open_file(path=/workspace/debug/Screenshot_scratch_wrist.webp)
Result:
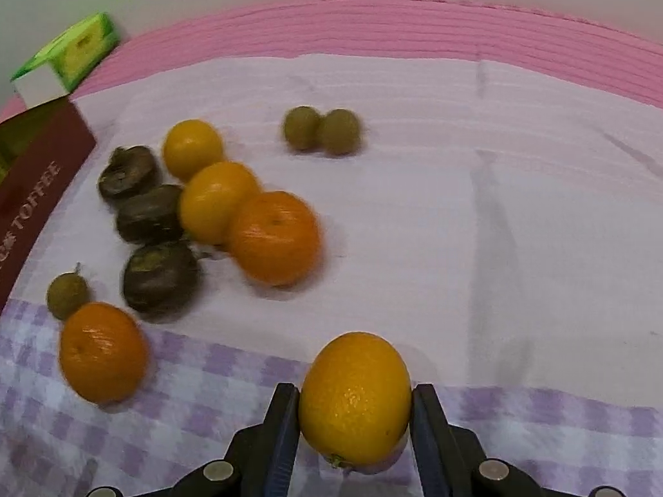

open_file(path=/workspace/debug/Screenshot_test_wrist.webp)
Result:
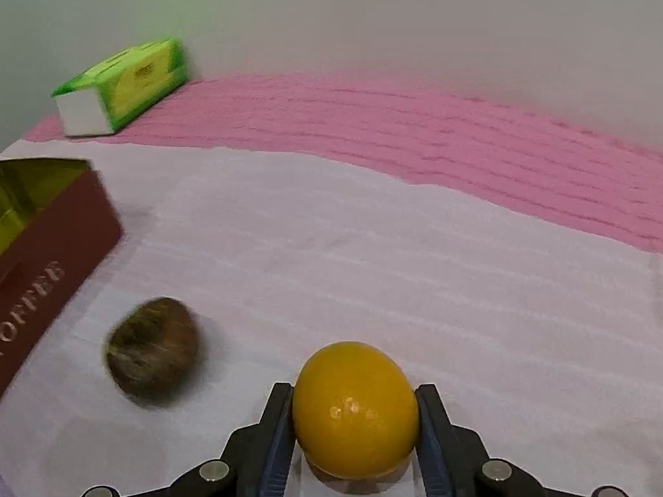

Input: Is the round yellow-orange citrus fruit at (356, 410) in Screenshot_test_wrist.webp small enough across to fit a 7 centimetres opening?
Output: Yes.
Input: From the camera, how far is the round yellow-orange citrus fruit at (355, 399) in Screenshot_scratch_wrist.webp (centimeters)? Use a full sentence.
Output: From the look of it, the round yellow-orange citrus fruit at (355, 399) in Screenshot_scratch_wrist.webp is 10.4 centimetres from the camera.
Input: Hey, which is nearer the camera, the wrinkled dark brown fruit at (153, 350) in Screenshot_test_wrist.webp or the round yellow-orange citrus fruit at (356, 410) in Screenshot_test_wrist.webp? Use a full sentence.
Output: When the wrinkled dark brown fruit at (153, 350) in Screenshot_test_wrist.webp and the round yellow-orange citrus fruit at (356, 410) in Screenshot_test_wrist.webp are compared by distance to the camera, the closer is the round yellow-orange citrus fruit.
